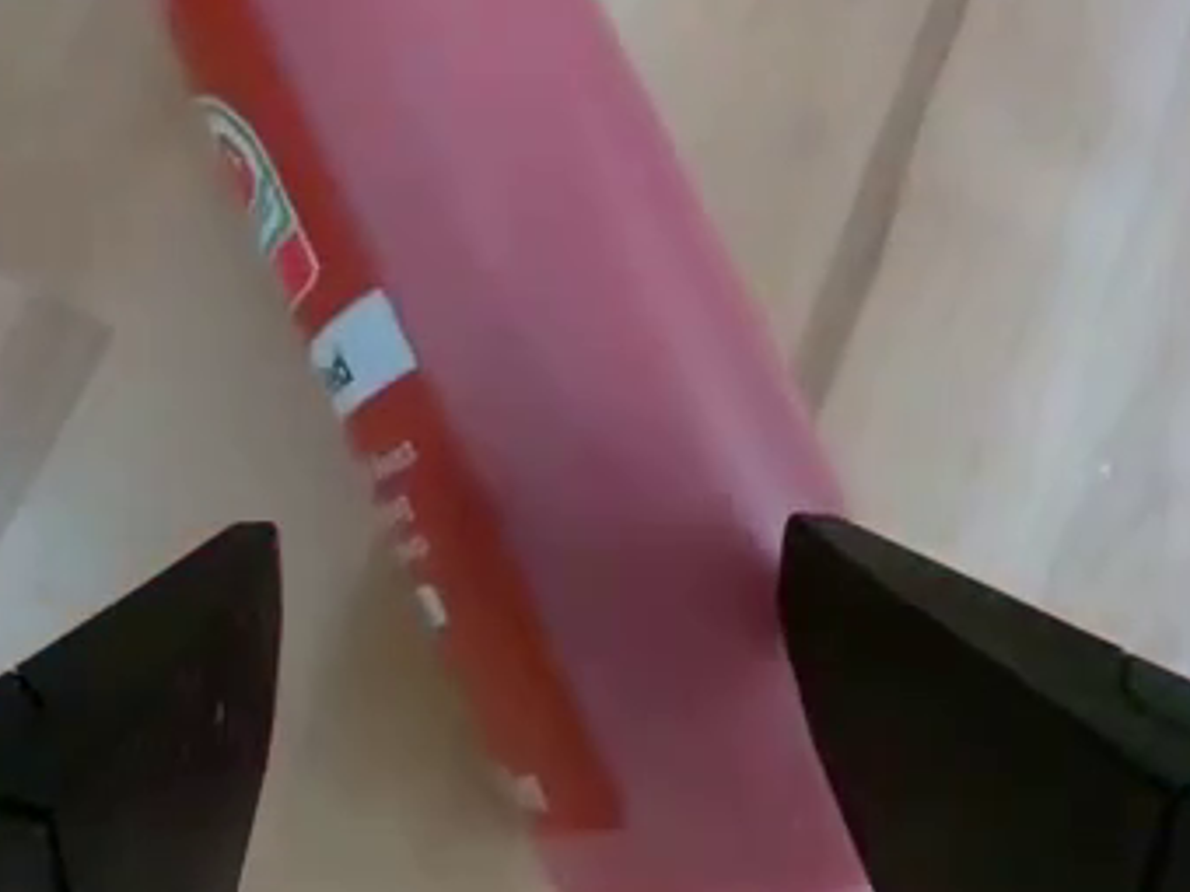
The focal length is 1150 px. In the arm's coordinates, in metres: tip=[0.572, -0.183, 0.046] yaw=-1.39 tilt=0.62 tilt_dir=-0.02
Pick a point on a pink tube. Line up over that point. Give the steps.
Pink tube: pixel (470, 362)
Spot straight below the gripper: (523, 600)
Error right in the image ≈ -0.007 m
Error up in the image ≈ 0.025 m
Image right, in the arm's axes = (cos(yaw), sin(yaw)) = (cos(-1.39), sin(-1.39)) = (0.180, -0.984)
Image up, in the arm's axes = (-sin(yaw), cos(yaw)) = (0.984, 0.180)
Move = error right × image right + error up × image up = -0.007 × (0.180, -0.984) + 0.025 × (0.984, 0.180) = (0.023, 0.011) m
New position = tip + move = (0.572, -0.183) + (0.023, 0.011) = (0.595, -0.172) m
Distance to move = √(0.023² + 0.011²) = 0.025 m
Lined up already (within 0.02 m)? 0.025 ≥ 0.02, so no
